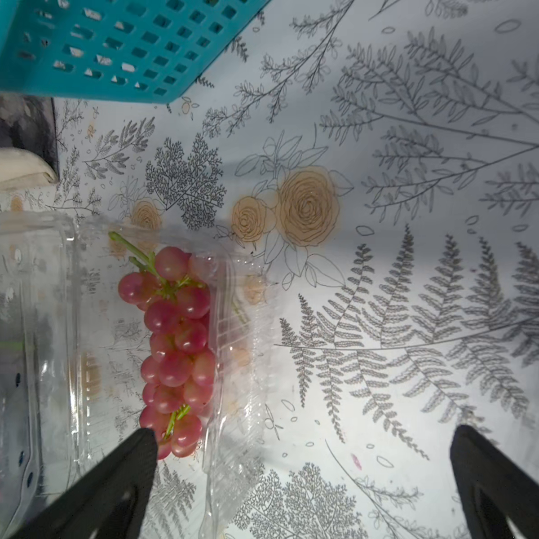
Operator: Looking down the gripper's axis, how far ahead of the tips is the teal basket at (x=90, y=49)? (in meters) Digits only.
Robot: 0.107
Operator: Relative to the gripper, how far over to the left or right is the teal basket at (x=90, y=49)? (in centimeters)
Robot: left: 10.0
